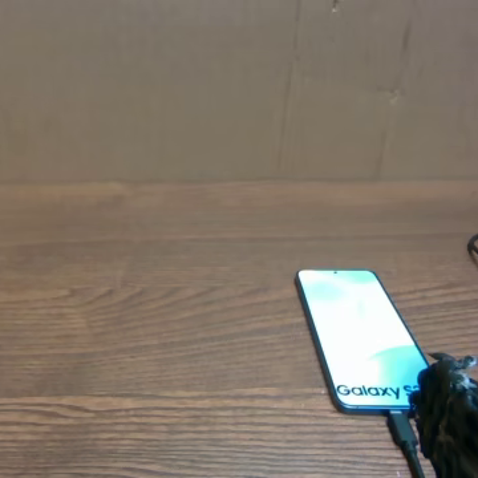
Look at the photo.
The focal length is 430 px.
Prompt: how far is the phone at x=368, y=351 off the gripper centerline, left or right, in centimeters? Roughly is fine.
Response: 14 cm right.

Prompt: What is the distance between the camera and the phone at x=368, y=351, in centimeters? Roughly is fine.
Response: 32 cm.

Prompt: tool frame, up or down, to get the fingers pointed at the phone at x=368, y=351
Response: Down.

